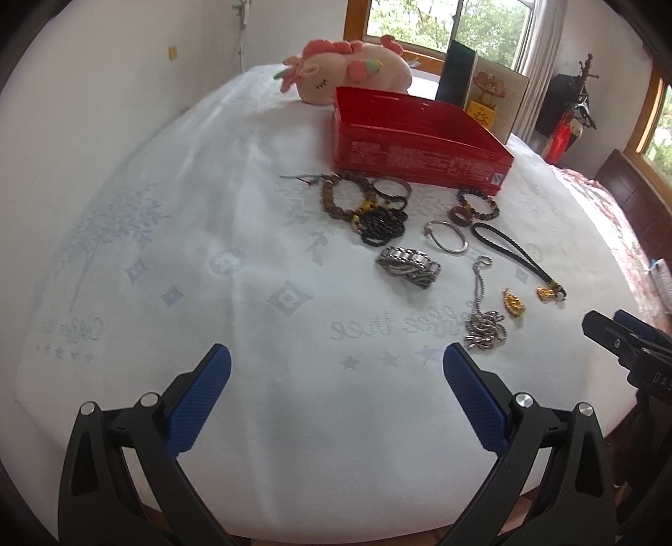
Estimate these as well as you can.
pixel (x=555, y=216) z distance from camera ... 317 millimetres
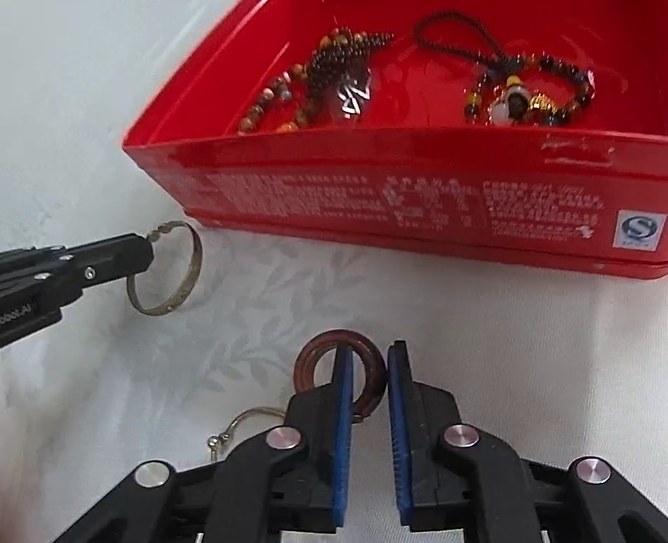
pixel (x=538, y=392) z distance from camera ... 121 millimetres
